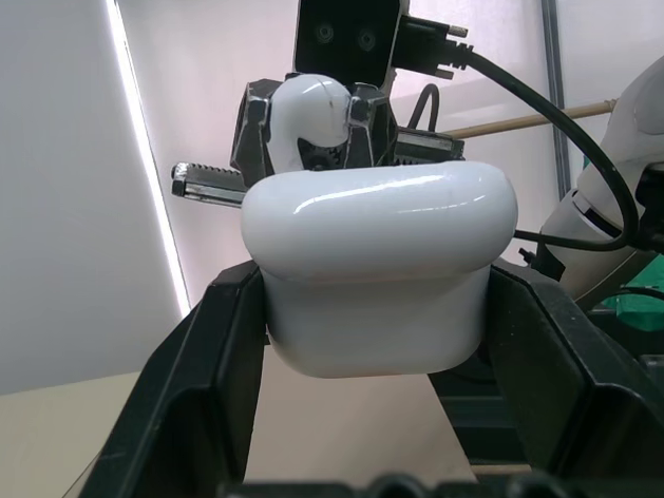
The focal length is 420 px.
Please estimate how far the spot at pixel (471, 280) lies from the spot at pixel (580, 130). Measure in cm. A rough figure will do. 16 cm.
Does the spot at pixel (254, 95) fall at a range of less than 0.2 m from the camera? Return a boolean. True
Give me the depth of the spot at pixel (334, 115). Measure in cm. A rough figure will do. 12 cm.
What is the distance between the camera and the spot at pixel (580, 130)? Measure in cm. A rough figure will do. 20 cm.
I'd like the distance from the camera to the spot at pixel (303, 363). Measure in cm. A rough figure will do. 9 cm.
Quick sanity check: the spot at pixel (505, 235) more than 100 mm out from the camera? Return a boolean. False
